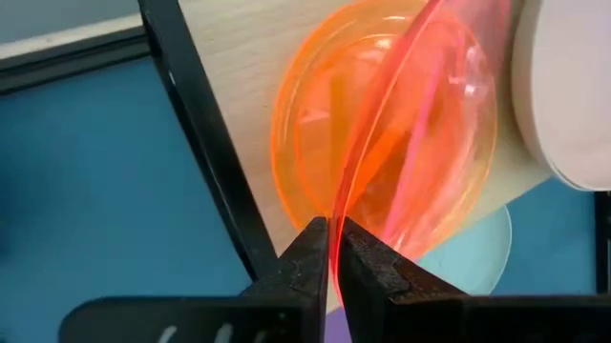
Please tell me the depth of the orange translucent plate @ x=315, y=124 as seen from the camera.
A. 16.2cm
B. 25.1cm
A
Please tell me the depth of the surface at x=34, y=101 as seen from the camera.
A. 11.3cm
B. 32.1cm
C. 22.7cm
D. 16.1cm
C
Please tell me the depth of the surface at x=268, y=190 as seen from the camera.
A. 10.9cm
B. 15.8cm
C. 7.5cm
B
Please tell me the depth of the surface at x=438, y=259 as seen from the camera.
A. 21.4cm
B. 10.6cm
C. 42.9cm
C
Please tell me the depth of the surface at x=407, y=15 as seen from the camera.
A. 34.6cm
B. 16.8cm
B
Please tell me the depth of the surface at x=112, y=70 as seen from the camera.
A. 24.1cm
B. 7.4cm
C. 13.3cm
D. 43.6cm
A
